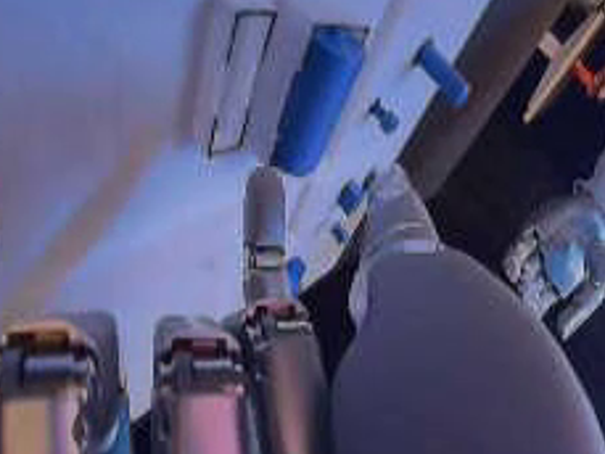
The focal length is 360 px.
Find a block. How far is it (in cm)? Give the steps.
Location: (320, 93)
Edges: (292, 89), (341, 108)
Size in the image = sqrt((341 - 292)**2 + (108 - 89)**2) = 53 px
Actual size ~ 2.3 cm
Depth = focal length * actual size / size in the image = 360 * 2.3 / 53 = 15.6 cm
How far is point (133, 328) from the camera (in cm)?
20.7
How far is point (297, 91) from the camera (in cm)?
14.7
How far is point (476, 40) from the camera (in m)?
0.323
